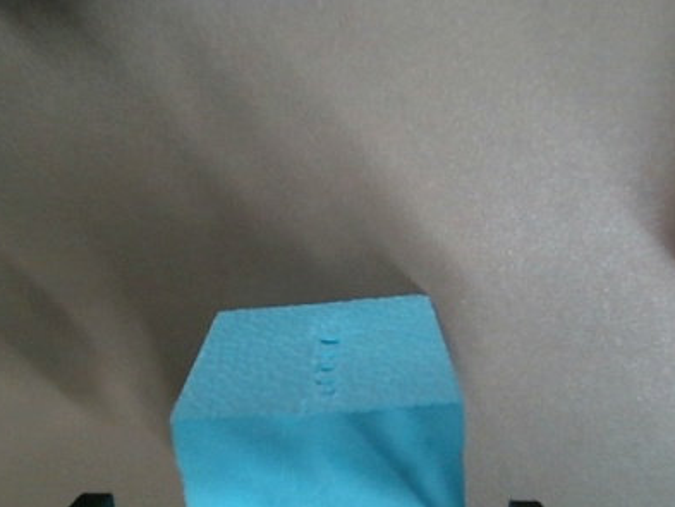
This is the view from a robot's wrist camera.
Relative to the camera, the spot at pixel [464, 146] sits at a depth of 172mm.
Weighing the spot at pixel [172, 354] against the spot at pixel [577, 2] for camera distance, the nearer is the spot at pixel [577, 2].
The distance separating the spot at pixel [308, 203] and the spot at pixel [447, 293] is roughly 45mm.
